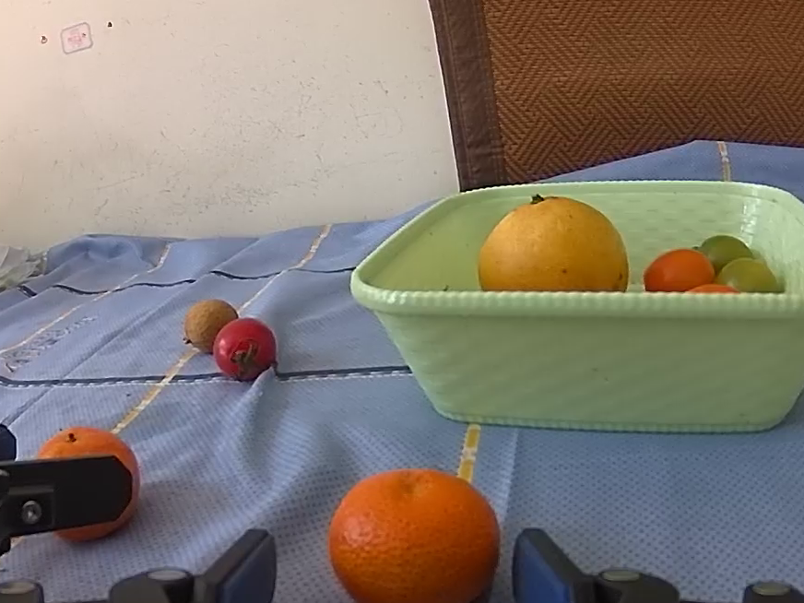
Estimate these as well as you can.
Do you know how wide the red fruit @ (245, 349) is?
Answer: 0.027 metres
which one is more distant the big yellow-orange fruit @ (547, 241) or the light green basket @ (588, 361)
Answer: the big yellow-orange fruit
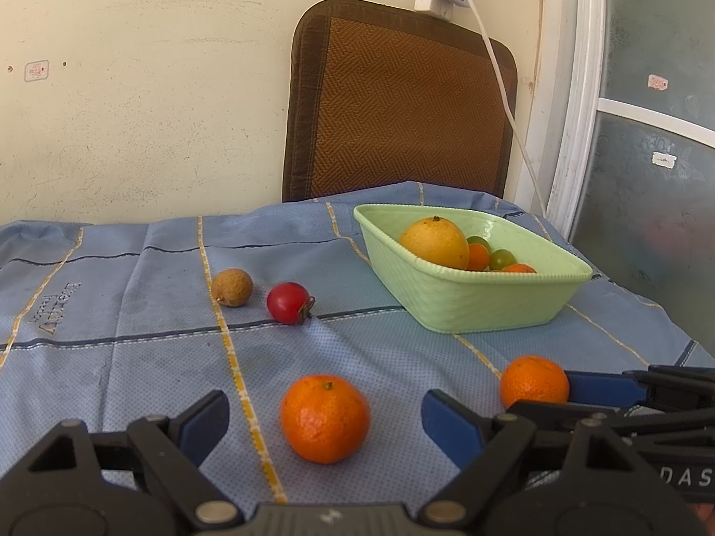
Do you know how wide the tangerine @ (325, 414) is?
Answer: 0.037 metres
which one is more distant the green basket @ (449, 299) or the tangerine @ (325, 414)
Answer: the green basket
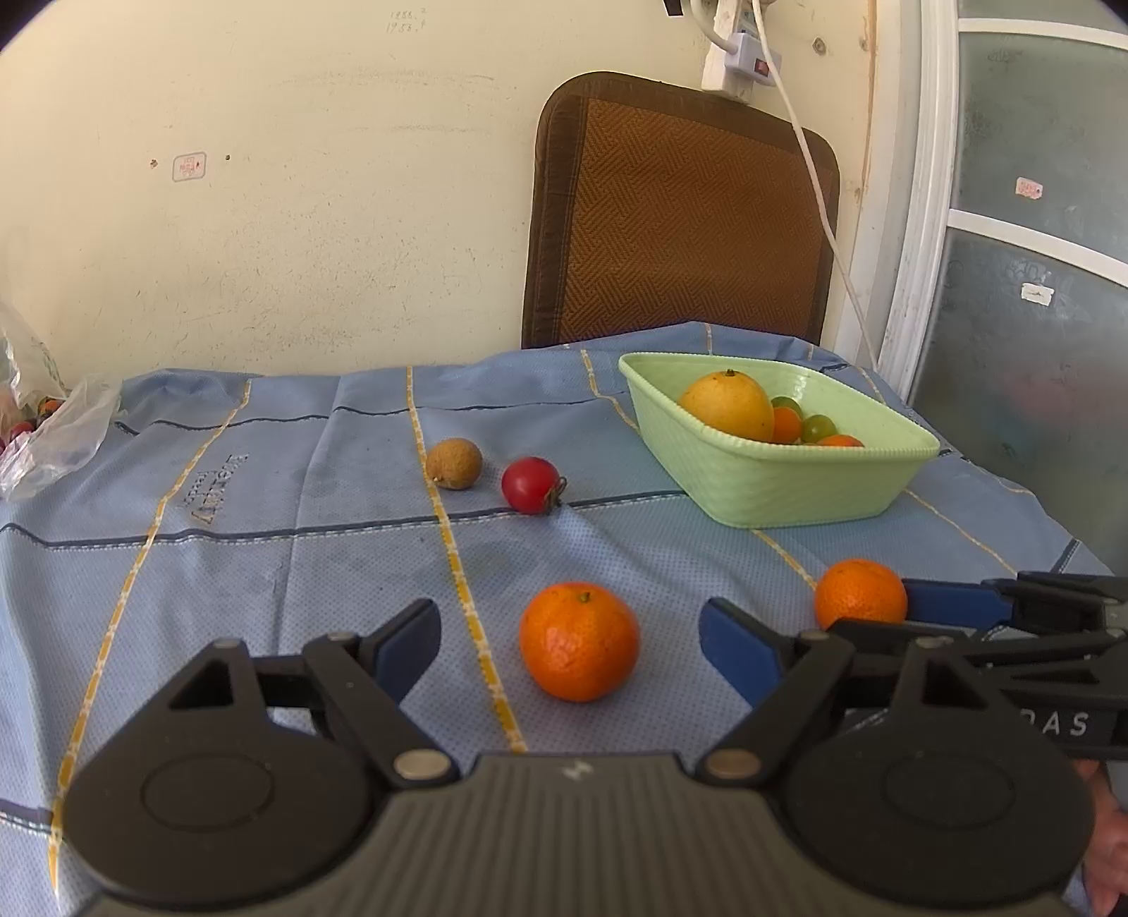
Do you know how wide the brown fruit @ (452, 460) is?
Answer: 0.029 metres
